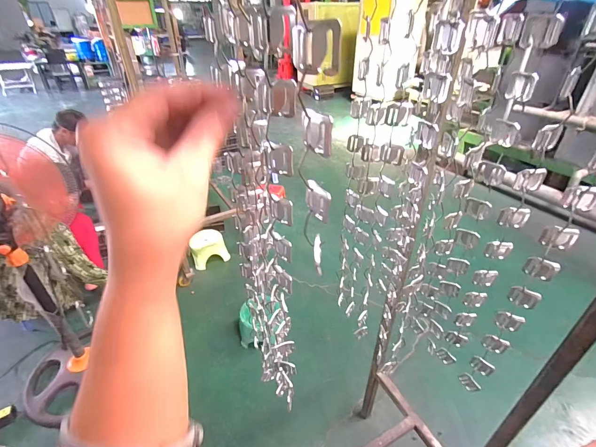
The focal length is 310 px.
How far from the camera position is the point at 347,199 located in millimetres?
583

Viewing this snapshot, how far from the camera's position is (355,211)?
568 mm

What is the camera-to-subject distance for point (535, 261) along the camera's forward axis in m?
0.41

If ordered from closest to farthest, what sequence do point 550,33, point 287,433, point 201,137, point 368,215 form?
point 201,137 → point 550,33 → point 368,215 → point 287,433

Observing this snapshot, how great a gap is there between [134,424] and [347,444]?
1.30m

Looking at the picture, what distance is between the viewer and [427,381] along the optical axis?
133.6cm

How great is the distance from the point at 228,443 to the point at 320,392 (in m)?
0.42

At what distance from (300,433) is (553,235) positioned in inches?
49.68

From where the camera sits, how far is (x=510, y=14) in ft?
1.19

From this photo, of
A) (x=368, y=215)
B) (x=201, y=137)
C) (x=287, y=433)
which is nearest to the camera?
(x=201, y=137)

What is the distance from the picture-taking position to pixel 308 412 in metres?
1.33

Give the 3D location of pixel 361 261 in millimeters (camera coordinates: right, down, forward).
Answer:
(123, 74, 603)

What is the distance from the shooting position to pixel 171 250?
175 mm

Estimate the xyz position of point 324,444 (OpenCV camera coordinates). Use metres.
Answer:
(0.105, 0.878, 1.233)

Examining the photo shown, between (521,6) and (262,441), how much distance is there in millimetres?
1447

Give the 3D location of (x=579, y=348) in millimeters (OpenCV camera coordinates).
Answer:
(444, 197, 491)

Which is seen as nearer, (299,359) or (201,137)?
(201,137)

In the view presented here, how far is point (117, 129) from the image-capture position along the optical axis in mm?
154

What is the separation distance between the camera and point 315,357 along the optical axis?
1.47 metres

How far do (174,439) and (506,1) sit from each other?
21.33 inches

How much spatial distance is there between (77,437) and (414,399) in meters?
1.47

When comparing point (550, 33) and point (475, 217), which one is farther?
point (475, 217)
